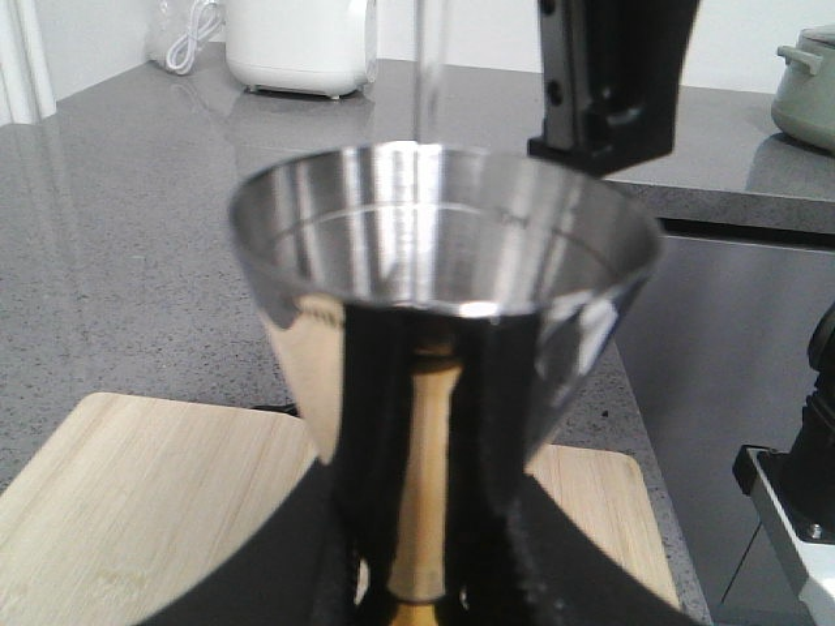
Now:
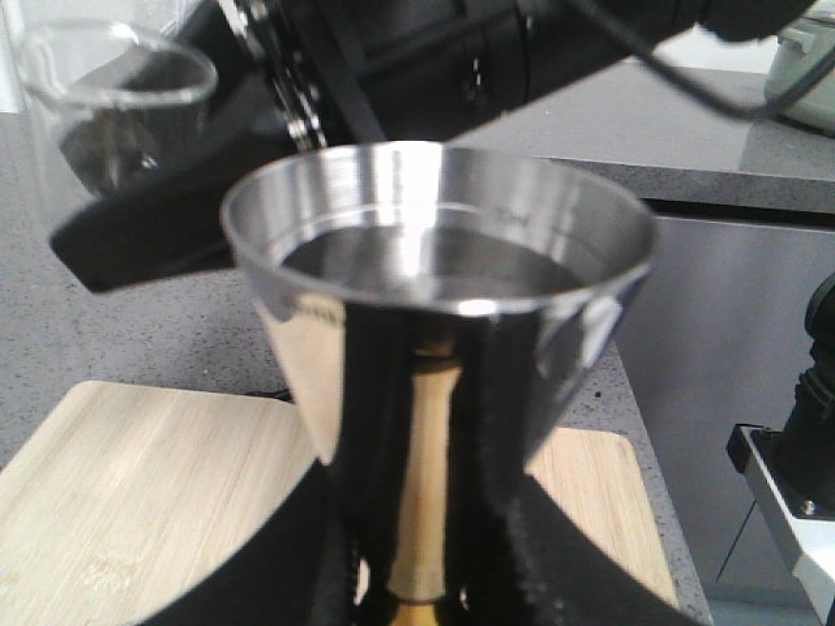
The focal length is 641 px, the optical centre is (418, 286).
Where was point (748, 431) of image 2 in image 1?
[754, 452]
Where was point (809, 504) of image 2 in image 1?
[816, 527]
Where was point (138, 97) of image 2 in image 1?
moved
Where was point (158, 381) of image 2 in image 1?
[167, 393]
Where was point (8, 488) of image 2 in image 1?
[18, 498]
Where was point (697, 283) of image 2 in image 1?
[704, 302]
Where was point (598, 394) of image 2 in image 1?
[605, 413]
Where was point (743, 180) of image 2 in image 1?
[750, 200]
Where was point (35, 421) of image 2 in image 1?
[46, 432]
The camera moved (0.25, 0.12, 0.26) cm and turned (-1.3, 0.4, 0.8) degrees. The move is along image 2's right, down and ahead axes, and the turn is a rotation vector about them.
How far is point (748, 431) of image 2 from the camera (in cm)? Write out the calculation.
Same point in image 1: (754, 452)
Lens distortion: small
Corrected for the turn = (754, 452) rotated by (1.3, -0.4, -0.8) degrees = (749, 431)
Shift in x = 749 − 748 = 1 px, too small to triangulate
Estimated depth ≈ 48.5 cm
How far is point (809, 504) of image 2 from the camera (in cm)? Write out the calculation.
Same point in image 1: (816, 527)
Lens distortion: small
Corrected for the turn = (816, 527) rotated by (1.3, -0.4, -0.8) degrees = (810, 504)
Shift in x = 810 − 809 = 1 px, too small to triangulate
Estimated depth ≈ 43.0 cm
